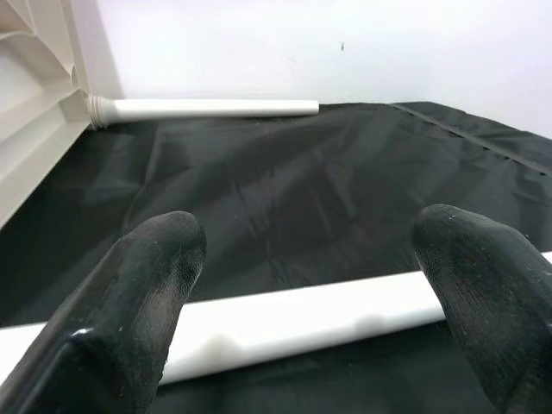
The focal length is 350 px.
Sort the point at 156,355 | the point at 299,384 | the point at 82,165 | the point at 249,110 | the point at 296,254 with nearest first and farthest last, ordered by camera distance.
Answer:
the point at 156,355 → the point at 299,384 → the point at 296,254 → the point at 82,165 → the point at 249,110

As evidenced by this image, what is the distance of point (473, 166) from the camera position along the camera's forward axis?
17.64 inches

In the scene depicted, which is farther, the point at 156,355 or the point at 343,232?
the point at 343,232

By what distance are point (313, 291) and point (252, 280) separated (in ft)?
0.161

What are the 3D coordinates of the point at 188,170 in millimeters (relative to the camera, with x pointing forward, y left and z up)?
(411, 109, 39)

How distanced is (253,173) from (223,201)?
2.82 inches

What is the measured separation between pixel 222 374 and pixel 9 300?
0.143 m

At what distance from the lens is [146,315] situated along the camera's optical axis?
0.209ft

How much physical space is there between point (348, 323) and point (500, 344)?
0.425ft

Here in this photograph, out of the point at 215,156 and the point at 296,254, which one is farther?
the point at 215,156

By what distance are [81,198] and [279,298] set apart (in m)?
0.244

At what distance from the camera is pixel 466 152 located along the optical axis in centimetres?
50.0

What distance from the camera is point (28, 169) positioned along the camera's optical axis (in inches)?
12.29

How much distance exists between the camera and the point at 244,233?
29.4 centimetres

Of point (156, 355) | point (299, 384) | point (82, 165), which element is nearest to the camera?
point (156, 355)

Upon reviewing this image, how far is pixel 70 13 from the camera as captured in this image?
47.9 centimetres

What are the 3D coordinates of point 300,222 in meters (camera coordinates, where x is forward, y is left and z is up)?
(0.311, -0.017, -0.017)

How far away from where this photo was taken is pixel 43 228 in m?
0.288

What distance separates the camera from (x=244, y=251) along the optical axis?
271 mm

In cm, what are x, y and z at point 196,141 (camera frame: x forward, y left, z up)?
(49.9, 12.1, 8.9)

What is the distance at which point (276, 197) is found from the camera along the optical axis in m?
0.353

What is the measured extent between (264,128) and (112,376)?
20.26 inches

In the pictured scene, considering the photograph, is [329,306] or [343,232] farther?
[343,232]
